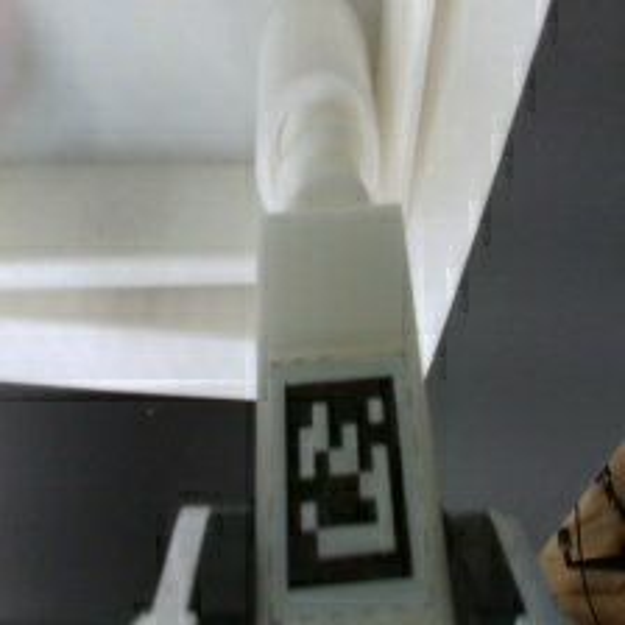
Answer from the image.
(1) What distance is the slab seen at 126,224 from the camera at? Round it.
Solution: Roughly 5 in.
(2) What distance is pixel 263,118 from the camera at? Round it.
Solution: Roughly 4 in.
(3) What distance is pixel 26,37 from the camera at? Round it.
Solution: Roughly 5 in.
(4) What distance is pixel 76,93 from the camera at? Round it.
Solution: Roughly 5 in.
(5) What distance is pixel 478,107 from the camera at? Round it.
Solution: Roughly 4 in.
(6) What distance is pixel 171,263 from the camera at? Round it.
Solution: Roughly 5 in.
